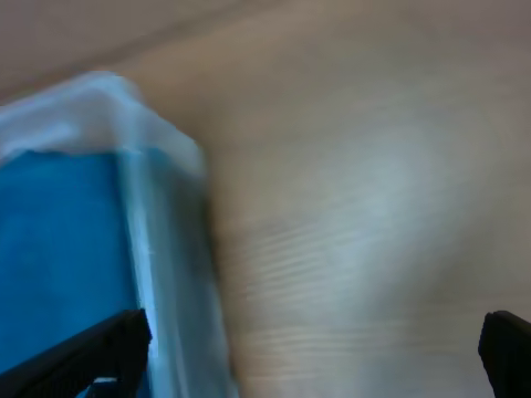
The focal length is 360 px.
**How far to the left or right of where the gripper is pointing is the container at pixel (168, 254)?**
12.6 centimetres to the left.

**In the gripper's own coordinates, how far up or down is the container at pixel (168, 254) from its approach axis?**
10.0 centimetres down.

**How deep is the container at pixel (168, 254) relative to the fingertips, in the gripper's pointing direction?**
18.5 centimetres.

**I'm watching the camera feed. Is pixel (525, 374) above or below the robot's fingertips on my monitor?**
Below.

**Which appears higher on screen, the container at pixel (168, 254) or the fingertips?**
The container at pixel (168, 254).

